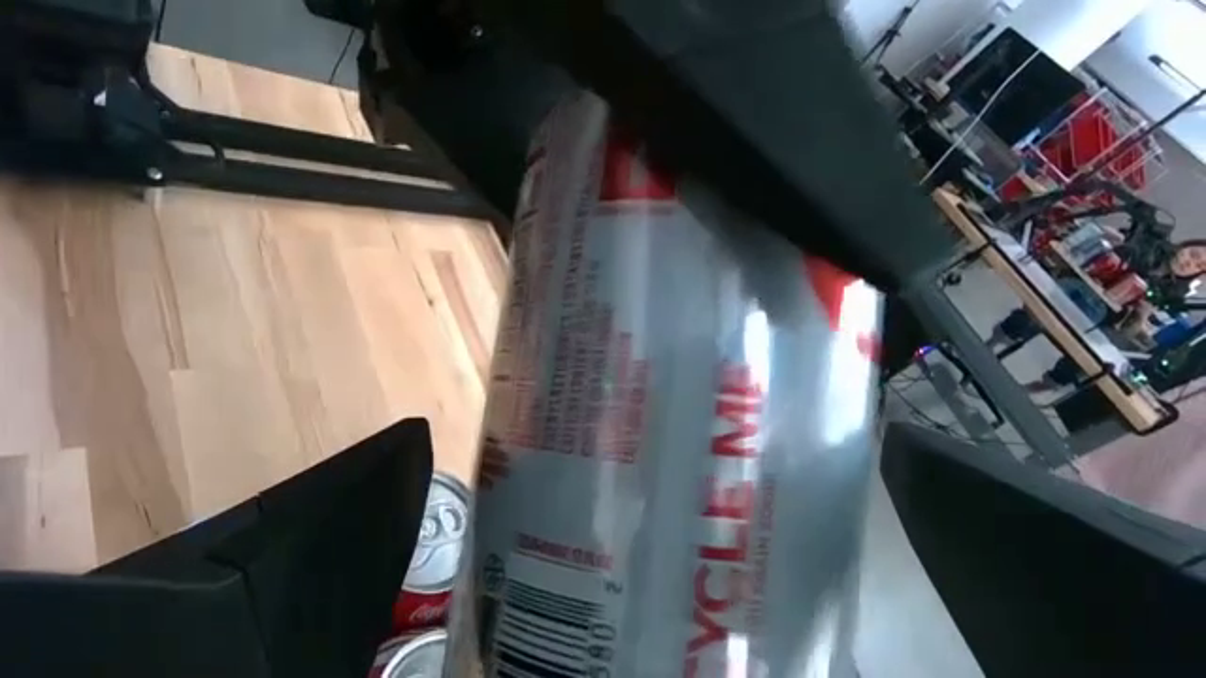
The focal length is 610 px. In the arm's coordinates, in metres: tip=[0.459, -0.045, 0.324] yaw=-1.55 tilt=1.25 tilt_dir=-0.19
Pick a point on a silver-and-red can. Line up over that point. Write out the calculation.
Silver-and-red can: pixel (424, 643)
Going straight down, the gripper lands at: (675, 443)
Error right in the image ~ 0.007 m, after correcting for the viewing angle (in raw pixels, the point is left of the landing spot)
Error up in the image ~ 0.019 m, after correcting for the viewing angle (in raw pixels, the point is below the landing spot)
Image right, in the arm's axes = (cos(yaw), sin(yaw)) = (cos(-1.55), sin(-1.55)) = (0.021, -1.000)
Image up, in the arm's axes = (-sin(yaw), cos(yaw)) = (1.000, 0.021)
Move = error right * image right + error up * image up = 0.007 * (0.021, -1.000) + 0.019 * (1.000, 0.021) = (0.019, -0.007) m
Goal = tip + move = (0.459, -0.045) + (0.019, -0.007) = (0.478, -0.052) m
Length of the move = sqrt(0.019**2 + (-0.007)**2) = 0.02025 m
Lined up already (within 0.02 m)? 0.02025 >= 0.02, so no
